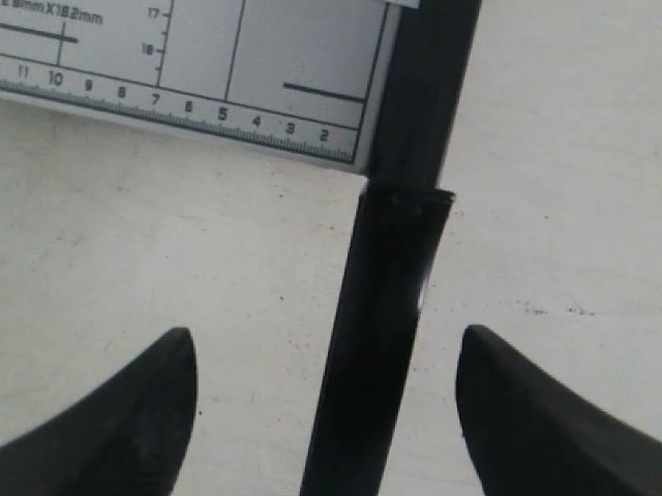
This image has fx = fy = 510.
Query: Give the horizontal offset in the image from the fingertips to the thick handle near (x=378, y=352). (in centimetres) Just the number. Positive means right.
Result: 1.1
